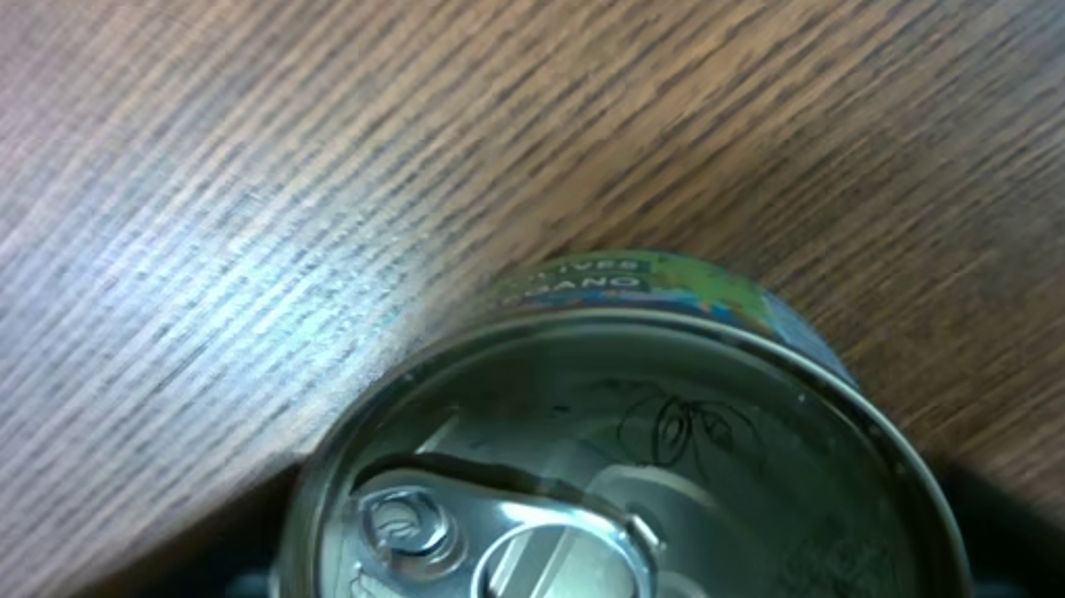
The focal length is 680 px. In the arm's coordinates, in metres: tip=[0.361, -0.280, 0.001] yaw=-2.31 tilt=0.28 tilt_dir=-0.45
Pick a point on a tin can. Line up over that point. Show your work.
Tin can: pixel (628, 459)
Spot straight below the gripper: (619, 489)
Gap right in the picture ~ 0.003 m
Gap up in the picture ~ 0.015 m
Picture right, in the arm's axes = (cos(yaw), sin(yaw)) = (cos(-2.31), sin(-2.31)) = (-0.674, -0.739)
Picture up, in the arm's axes = (-sin(yaw), cos(yaw)) = (0.739, -0.674)
Move = gap right * picture right + gap up * picture up = 0.003 * (-0.674, -0.739) + 0.015 * (0.739, -0.674) = (0.009, -0.012) m
Target = tip + move = (0.361, -0.280) + (0.009, -0.012) = (0.370, -0.292) m
Distance to move = sqrt(0.009**2 + (-0.012)**2) = 0.015 m
Lined up before moving (within 0.02 m)? 0.015 < 0.02, so yes
